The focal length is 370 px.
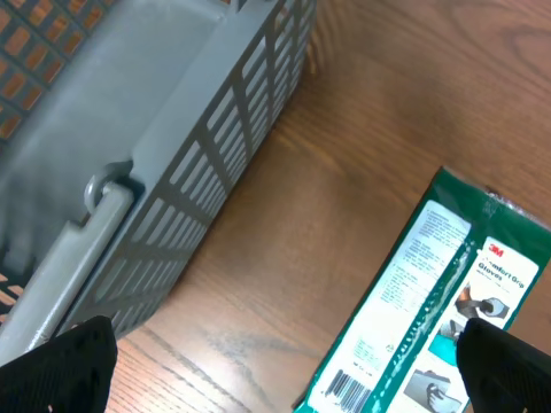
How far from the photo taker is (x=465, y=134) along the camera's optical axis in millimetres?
414

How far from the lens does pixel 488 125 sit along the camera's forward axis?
415mm

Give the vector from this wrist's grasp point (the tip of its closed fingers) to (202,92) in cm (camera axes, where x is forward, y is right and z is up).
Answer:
(4.9, -2.9, 7.8)

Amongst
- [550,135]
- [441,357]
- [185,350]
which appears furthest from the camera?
[550,135]

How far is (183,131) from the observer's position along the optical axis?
14.3cm

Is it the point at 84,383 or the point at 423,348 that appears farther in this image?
the point at 423,348

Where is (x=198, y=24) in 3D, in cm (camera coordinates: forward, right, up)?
(43.2, -9.0, 21.1)

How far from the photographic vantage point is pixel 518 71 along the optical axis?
0.427 metres

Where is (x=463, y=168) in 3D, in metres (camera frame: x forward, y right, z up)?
(0.406, 0.208, 0.043)

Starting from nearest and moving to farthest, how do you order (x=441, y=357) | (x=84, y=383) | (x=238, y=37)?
(x=84, y=383), (x=238, y=37), (x=441, y=357)

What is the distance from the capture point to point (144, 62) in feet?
1.398

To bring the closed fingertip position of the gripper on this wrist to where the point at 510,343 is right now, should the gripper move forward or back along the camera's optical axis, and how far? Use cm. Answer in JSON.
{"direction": "back", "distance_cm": 2.0}

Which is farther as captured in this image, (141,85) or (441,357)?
(141,85)

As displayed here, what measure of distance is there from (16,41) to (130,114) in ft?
0.387

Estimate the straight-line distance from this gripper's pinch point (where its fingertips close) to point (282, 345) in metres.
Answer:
0.303

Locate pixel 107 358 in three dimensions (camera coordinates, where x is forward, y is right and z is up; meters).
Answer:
(0.097, -0.043, -0.039)

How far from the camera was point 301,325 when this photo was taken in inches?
15.03

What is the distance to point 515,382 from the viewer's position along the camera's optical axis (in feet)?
0.236

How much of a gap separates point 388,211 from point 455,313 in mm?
121

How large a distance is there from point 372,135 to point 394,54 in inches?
4.24

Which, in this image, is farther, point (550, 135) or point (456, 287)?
point (550, 135)

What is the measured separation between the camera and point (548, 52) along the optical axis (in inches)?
16.97

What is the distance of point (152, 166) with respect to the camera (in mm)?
142

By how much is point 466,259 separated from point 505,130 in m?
0.161

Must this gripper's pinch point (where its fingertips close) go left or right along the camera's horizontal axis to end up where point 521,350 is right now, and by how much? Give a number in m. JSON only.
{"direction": "right", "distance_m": 0.048}

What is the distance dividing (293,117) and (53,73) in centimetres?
26.9

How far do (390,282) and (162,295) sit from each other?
223 mm
